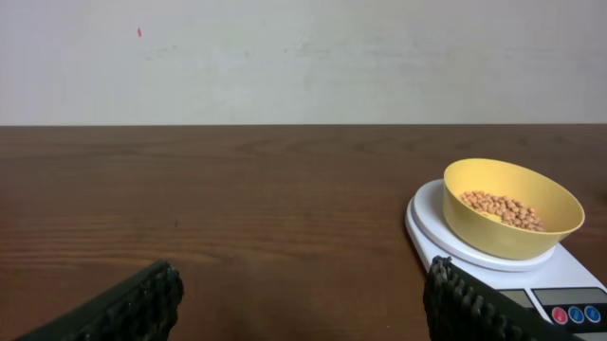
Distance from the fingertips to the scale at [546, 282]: 0.293 m.
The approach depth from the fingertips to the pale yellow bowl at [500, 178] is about 0.231 m.
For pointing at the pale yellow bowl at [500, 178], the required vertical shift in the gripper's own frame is down.
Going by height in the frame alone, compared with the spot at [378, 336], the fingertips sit higher.
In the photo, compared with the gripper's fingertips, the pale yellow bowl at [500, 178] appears higher.
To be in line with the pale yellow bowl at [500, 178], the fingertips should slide 0.216 m right.
